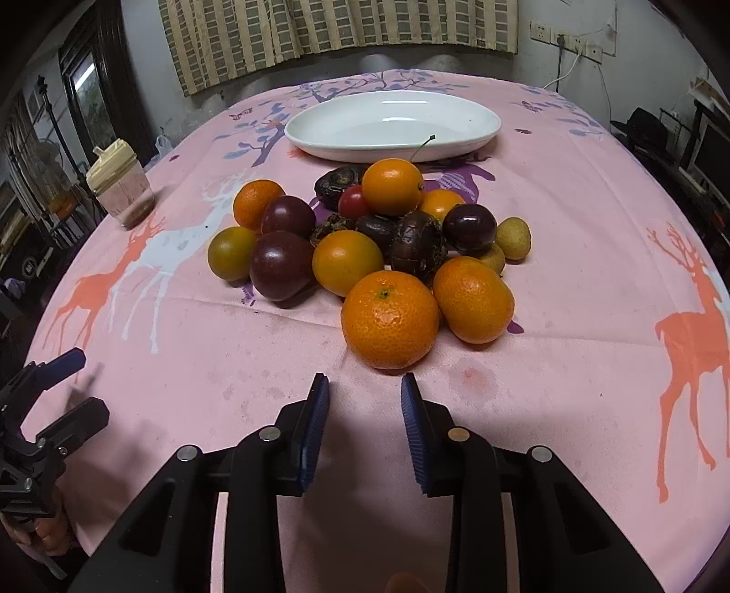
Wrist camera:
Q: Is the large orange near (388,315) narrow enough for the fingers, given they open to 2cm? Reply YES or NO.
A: NO
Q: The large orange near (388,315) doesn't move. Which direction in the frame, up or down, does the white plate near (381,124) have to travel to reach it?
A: down
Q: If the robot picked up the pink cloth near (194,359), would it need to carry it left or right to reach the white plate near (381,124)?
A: right
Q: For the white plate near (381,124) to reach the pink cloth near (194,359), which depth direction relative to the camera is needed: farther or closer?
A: closer
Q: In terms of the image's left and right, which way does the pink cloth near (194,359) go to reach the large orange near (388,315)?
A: right
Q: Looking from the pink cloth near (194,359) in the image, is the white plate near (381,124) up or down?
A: up
